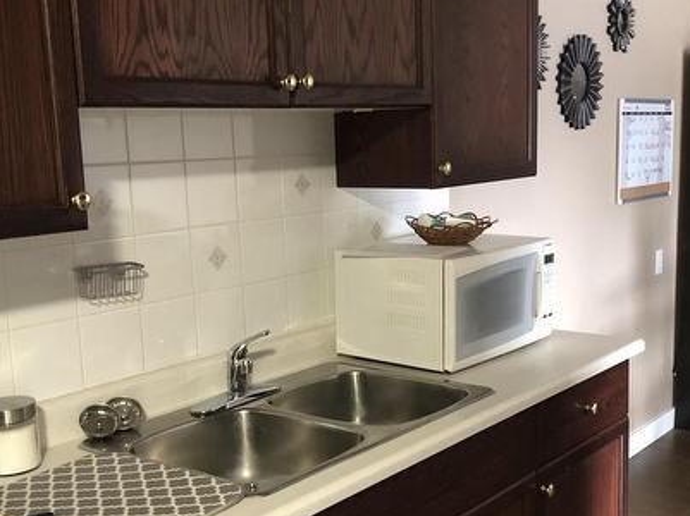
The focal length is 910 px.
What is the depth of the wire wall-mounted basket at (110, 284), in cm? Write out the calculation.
Opposite edges: (75, 282), (147, 275)
Actual size ≈ 15.2 cm
Apparent size = √((147 - 75)² + (282 - 275)²) = 72 px
Depth = focal length × actual size / apparent size = 910 × 15.2 / 72 = 192.1 cm
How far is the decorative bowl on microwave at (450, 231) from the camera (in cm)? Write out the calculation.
Opposite edges: (405, 222), (496, 220)
Actual size ≈ 23.9 cm
Apparent size = √((496 - 405)² + (222 - 220)²) = 91 px
Depth = focal length × actual size / apparent size = 910 × 23.9 / 91 = 239.0 cm
